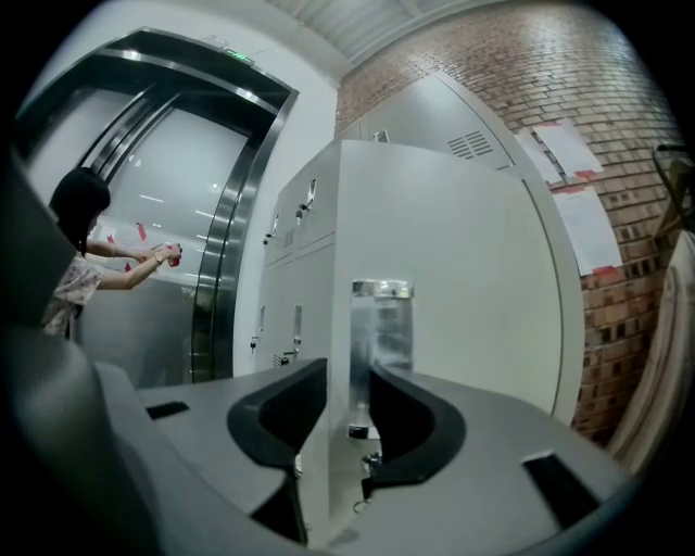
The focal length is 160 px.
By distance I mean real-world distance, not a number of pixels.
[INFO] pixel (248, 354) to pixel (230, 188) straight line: 97.2 cm
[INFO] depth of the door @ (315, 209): 49.3 cm
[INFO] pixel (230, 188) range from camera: 83.6 cm
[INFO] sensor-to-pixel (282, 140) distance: 94.6 cm
